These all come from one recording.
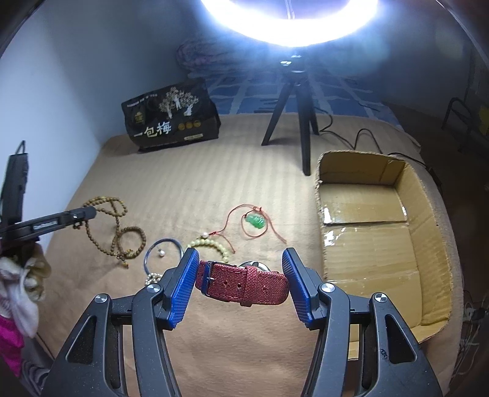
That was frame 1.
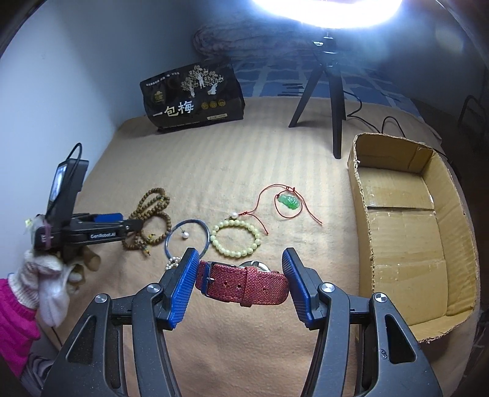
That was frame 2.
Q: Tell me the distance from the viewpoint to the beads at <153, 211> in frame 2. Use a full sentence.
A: Along the camera's viewing axis, the beads at <153, 211> in frame 2 is 11.5 inches out.
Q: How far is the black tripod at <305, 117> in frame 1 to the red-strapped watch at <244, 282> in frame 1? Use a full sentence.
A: The segment joining the black tripod at <305, 117> in frame 1 and the red-strapped watch at <244, 282> in frame 1 has a length of 10.8 inches.
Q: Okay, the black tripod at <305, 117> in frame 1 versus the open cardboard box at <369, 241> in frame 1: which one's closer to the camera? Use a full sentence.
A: The nearer to the camera, of the black tripod at <305, 117> in frame 1 and the open cardboard box at <369, 241> in frame 1, is the open cardboard box.
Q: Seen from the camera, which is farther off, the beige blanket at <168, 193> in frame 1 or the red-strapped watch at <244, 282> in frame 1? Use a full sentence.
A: Of the beige blanket at <168, 193> in frame 1 and the red-strapped watch at <244, 282> in frame 1, the camera is farther from the beige blanket.
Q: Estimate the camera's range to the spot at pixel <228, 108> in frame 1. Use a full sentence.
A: The camera is separated from the spot at pixel <228, 108> in frame 1 by 21.5 inches.
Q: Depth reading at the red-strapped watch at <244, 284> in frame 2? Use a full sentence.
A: The z-distance from the camera to the red-strapped watch at <244, 284> in frame 2 is 3.6 inches.
